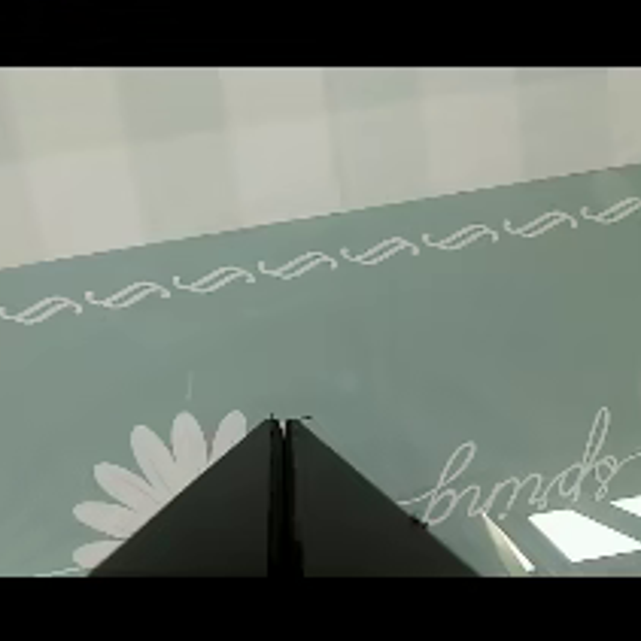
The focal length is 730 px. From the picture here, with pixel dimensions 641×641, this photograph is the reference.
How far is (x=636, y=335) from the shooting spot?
1.099 feet

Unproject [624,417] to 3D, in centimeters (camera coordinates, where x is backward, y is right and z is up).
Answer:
(-34.2, 14.0, -4.5)

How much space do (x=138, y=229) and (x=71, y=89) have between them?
5.7 cm

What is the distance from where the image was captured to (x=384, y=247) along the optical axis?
0.307 m

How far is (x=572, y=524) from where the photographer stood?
349 mm

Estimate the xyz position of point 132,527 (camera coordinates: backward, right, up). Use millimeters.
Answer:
(-314, -82, -90)

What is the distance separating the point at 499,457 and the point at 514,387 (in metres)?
0.033

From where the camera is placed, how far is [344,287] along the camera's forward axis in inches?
12.13

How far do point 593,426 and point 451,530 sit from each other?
0.081 meters

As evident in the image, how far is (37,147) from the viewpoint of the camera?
27.7 cm

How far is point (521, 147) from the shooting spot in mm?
308

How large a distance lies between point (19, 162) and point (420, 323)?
0.573 feet

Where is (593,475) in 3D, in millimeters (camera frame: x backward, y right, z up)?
(-346, 128, -73)

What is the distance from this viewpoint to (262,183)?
0.293 meters

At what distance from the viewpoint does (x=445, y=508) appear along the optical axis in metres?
0.337

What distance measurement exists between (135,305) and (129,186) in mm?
47

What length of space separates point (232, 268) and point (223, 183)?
1.35 inches

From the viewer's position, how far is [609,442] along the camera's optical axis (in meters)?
0.343
